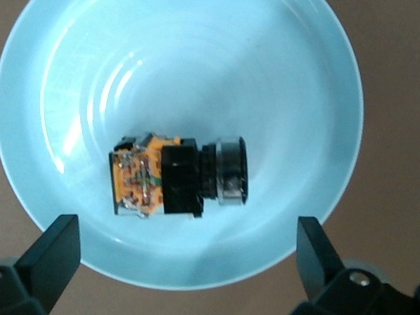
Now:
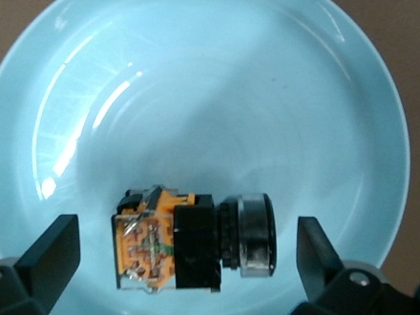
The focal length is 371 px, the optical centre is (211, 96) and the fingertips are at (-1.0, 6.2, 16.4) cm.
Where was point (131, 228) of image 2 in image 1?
[125, 163]
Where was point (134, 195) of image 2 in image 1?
[128, 139]
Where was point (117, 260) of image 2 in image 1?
[115, 189]
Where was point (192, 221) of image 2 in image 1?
[177, 158]
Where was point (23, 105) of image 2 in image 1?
[32, 64]
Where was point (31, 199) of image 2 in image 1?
[41, 147]
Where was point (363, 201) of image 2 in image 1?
[326, 146]
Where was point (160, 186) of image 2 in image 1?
[151, 133]
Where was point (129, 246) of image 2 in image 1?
[124, 178]
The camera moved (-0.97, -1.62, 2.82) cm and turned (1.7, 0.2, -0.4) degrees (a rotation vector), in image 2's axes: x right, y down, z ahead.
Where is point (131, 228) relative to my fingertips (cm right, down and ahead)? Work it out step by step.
Match in image 1: (125, 163)
Lens distortion: small
With the camera's turn undone = (125, 163) rotated by (-1.7, -0.2, 0.4) degrees = (123, 174)
Parallax in y = 174 - 228 = -54 px
Pixels from centre = 174 - 96 = 78 px
Depth = (focal length * move down - pixels from centre * move ahead) / parallax = (371 * (-1.62) - 78 * 2.82) / (-54) = (-601.02 - 219.96) / (-54) = -820.98 / (-54) = 15.2 cm
Right of the camera = (x - centre x) * depth / focal length = (131 - 211) * 15.2 / 371 = -3.3 cm
Down from the camera = (y - centre y) * depth / focal length = (228 - 96) * 15.2 / 371 = 5.4 cm
From the fingertips = (right, down, depth) - fingertips = (-3.3, 5.4, 15.2) - (-1.0, 6.2, 16.4) = (-2.3, -0.8, -1.2) cm
Between the fingers? maybe
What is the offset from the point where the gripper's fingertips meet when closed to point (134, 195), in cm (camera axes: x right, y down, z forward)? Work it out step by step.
Match in image 1: (128, 139)
Lens distortion: small
With the camera's turn undone = (128, 139) rotated by (-1.7, -0.2, 0.4) degrees = (126, 150)
Parallax in y = 150 - 195 = -45 px
Pixels from centre = 150 - 96 = 54 px
Depth = (focal length * move down - pixels from centre * move ahead) / parallax = (371 * (-1.62) - 54 * 2.82) / (-45) = (-601.02 - 152.28) / (-45) = -753.3 / (-45) = 16.7 cm
Right of the camera = (x - centre x) * depth / focal length = (134 - 211) * 16.7 / 371 = -3.5 cm
Down from the camera = (y - centre y) * depth / focal length = (195 - 96) * 16.7 / 371 = 4.5 cm
From the fingertips = (right, down, depth) - fingertips = (-3.5, 4.5, 16.7) - (-1.0, 6.2, 16.4) = (-2.5, -1.7, 0.3) cm
Between the fingers? maybe
